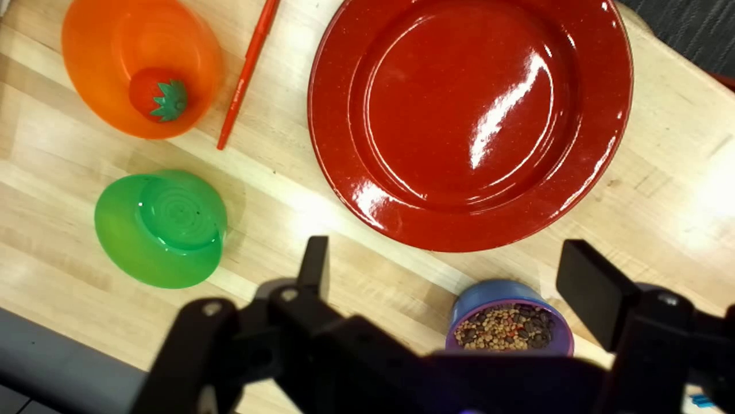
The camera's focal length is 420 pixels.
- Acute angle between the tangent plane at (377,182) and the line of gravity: 57°
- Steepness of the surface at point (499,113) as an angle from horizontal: 0°
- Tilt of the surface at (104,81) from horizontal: 61°
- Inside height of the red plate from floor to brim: 2.1 cm
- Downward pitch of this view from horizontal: 66°
